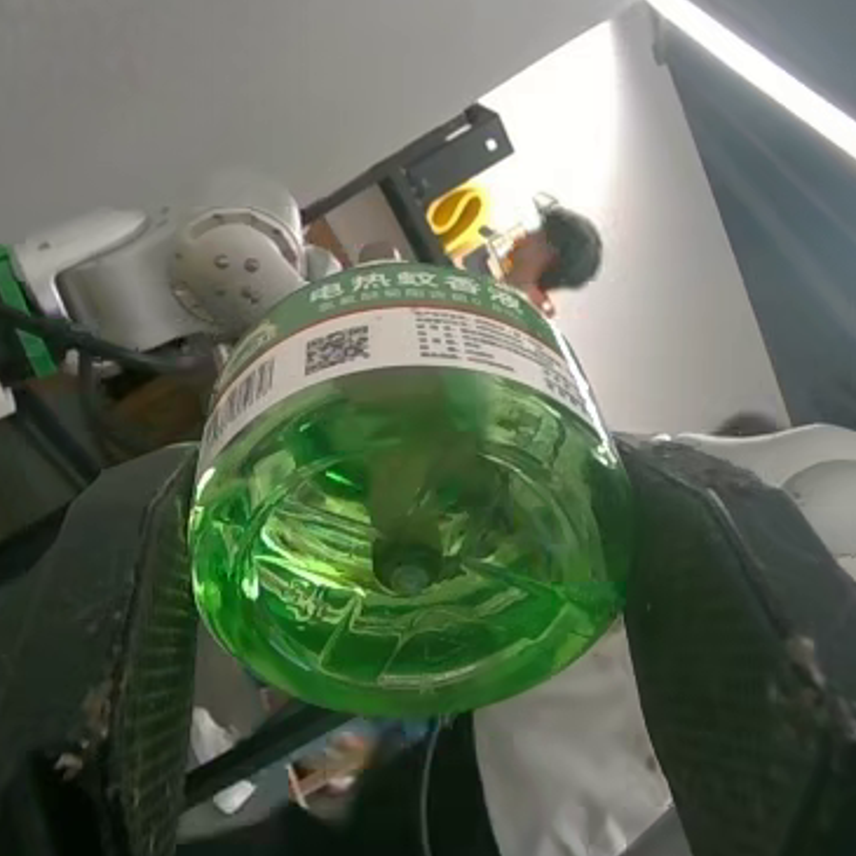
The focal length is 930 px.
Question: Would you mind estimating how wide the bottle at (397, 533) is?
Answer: 1.6 in

